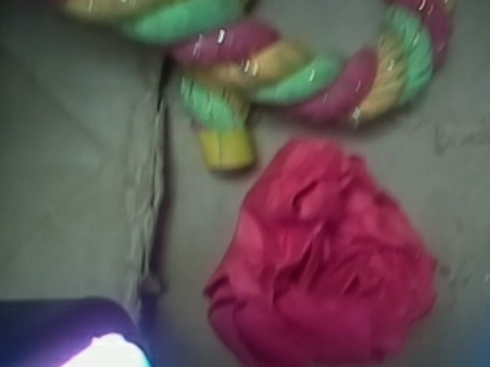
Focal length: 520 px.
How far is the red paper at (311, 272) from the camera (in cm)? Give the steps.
Actual size ≈ 4.6 cm
Opposite edges: (245, 198), (386, 357)
Size in pixels = sqrt((386 - 245)^2 + (357 - 198)^2) = 213 px
Distance = focal length * actual size / size in pixels = 520 * 4.6 / 213 = 11.2 cm
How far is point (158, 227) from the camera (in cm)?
14.0
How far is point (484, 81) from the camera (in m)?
0.148
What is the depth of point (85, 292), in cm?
13.4
